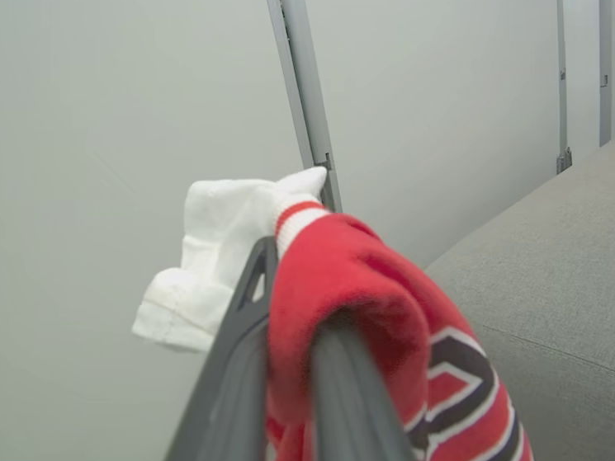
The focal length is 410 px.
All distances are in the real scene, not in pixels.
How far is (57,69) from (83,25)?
6.7cm

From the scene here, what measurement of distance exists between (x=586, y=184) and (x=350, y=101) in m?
0.449

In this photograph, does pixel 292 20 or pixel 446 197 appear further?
pixel 446 197

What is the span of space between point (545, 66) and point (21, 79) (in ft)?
4.624

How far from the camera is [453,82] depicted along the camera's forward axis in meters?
0.983

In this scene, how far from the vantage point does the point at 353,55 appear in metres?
0.773

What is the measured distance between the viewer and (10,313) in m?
0.487

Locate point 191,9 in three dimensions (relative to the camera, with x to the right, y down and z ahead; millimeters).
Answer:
(-168, -322, 569)

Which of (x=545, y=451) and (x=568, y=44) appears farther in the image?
(x=568, y=44)

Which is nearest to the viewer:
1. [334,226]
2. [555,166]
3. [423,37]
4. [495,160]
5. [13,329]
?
[334,226]

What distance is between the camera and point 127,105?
536 mm

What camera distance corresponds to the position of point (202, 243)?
0.150 m

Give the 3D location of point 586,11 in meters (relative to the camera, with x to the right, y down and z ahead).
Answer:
(0.872, -0.683, 1.226)

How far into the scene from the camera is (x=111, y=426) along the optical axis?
59.1 cm

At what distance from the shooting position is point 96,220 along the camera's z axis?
0.535m

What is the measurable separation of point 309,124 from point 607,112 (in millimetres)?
1124

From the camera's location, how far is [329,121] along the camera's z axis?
76.5 cm
